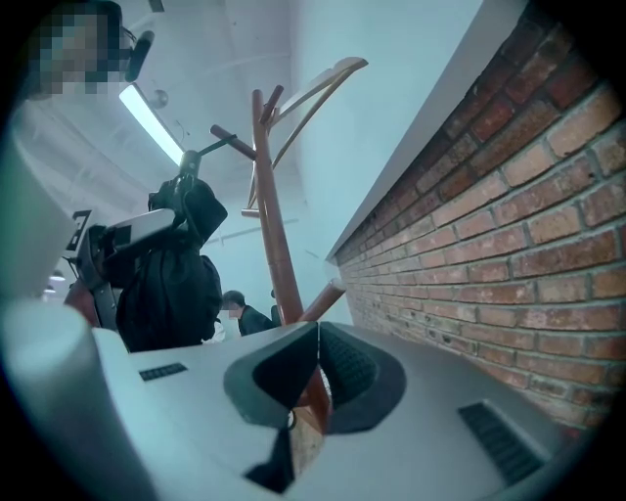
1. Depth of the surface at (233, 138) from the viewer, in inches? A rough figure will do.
8 in
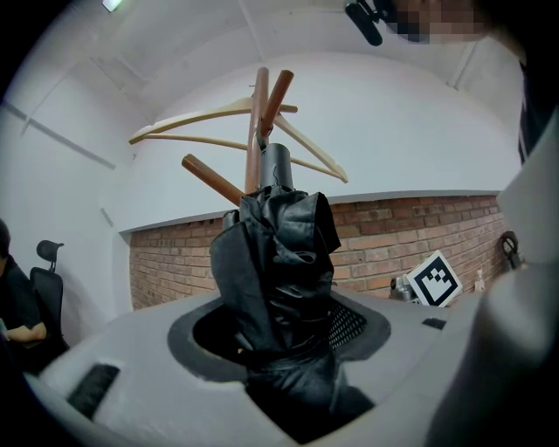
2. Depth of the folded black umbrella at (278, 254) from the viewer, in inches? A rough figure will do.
3 in
